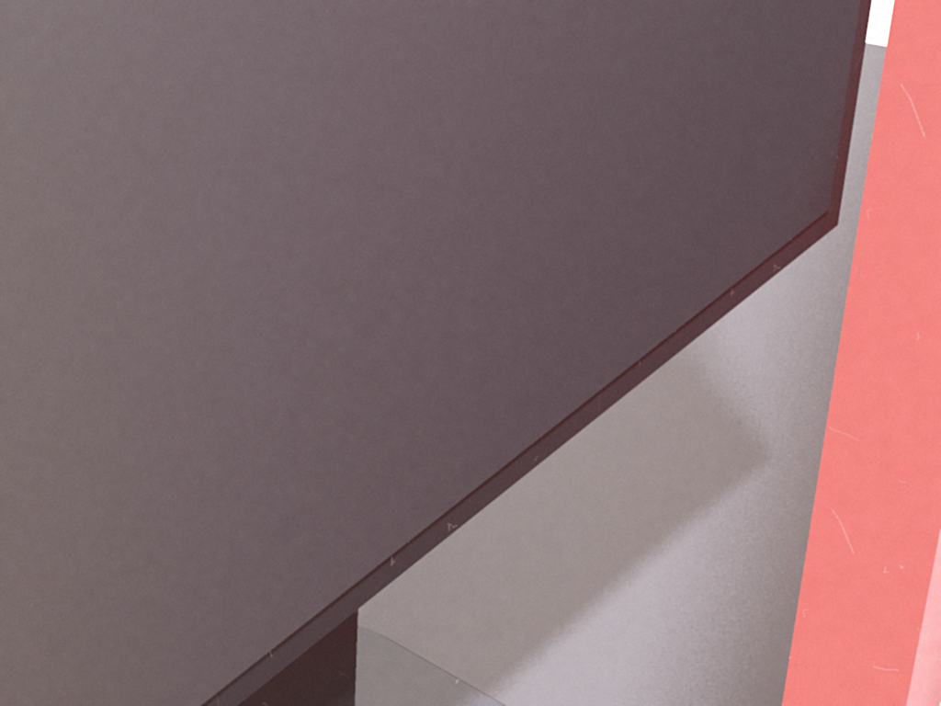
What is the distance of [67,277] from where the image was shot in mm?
604

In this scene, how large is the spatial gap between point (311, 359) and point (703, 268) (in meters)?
0.198

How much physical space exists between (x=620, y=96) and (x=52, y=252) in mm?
223

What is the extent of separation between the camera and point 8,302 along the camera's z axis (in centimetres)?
59.1

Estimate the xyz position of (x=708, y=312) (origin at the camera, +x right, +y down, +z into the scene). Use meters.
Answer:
(0.073, -0.013, 0.878)

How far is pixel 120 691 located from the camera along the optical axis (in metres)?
0.689

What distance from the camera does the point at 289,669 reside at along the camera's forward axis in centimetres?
77.4

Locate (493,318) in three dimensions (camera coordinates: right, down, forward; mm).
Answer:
(6, -9, 766)

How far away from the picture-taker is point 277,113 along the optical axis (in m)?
0.643

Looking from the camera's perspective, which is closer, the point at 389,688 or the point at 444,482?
the point at 444,482

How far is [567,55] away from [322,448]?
121 mm

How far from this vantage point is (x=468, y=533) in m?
0.986

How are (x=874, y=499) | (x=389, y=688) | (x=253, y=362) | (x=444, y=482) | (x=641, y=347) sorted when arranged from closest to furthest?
(x=874, y=499)
(x=253, y=362)
(x=444, y=482)
(x=641, y=347)
(x=389, y=688)

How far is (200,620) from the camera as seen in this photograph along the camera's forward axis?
0.706 m

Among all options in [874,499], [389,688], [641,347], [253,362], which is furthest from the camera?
[389,688]

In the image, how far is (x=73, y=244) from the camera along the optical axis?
0.601m

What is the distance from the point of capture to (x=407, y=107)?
687 millimetres

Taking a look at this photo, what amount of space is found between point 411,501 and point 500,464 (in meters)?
0.043

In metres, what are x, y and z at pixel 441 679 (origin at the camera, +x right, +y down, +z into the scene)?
(-0.009, 0.105, 0.912)

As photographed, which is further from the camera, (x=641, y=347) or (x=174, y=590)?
(x=641, y=347)

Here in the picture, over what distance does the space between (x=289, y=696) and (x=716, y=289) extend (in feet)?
0.634

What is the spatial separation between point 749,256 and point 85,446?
30.7 cm

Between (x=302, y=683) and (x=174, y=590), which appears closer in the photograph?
(x=174, y=590)
